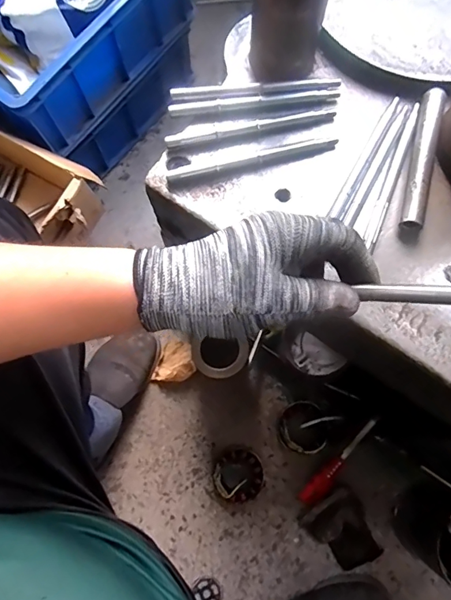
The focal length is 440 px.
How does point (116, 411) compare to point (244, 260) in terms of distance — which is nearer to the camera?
point (244, 260)

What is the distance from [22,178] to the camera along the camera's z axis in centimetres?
75.4

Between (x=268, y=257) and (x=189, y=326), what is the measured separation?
0.214 ft

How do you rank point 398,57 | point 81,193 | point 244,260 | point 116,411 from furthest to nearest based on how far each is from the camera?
point 116,411 → point 81,193 → point 398,57 → point 244,260

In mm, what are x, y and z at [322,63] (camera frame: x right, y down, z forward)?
(97, -236, 437)

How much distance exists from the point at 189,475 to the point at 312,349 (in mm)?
306

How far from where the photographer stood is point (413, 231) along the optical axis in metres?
0.396

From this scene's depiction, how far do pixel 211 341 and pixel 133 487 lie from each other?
299mm

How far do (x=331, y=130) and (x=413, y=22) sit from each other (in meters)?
0.137

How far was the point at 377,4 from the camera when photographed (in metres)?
0.429

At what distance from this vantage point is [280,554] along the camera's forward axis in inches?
28.89

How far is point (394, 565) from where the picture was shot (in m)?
0.734

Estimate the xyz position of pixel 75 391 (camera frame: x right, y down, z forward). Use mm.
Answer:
(-148, 91, 446)

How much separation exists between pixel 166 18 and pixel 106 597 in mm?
812

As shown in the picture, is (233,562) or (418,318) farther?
(233,562)

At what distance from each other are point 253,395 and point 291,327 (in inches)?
5.51

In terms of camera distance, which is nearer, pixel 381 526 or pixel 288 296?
pixel 288 296

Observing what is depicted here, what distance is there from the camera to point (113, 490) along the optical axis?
29.94 inches

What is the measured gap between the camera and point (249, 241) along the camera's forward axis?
270 mm

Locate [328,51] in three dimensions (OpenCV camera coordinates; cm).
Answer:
(10.2, -24.7, 43.4)

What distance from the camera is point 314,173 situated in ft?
1.353

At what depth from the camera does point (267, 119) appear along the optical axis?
1.373 ft

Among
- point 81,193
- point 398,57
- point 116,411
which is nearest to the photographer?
point 398,57
